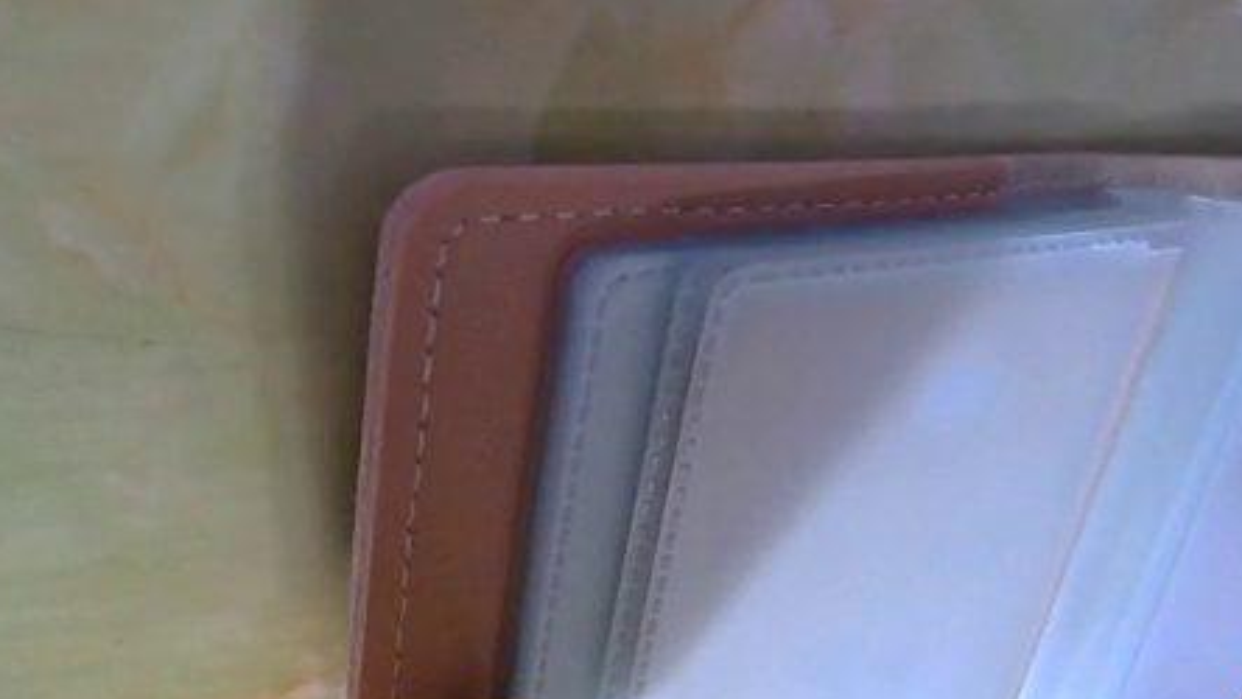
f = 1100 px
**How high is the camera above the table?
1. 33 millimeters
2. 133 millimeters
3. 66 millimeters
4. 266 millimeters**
3

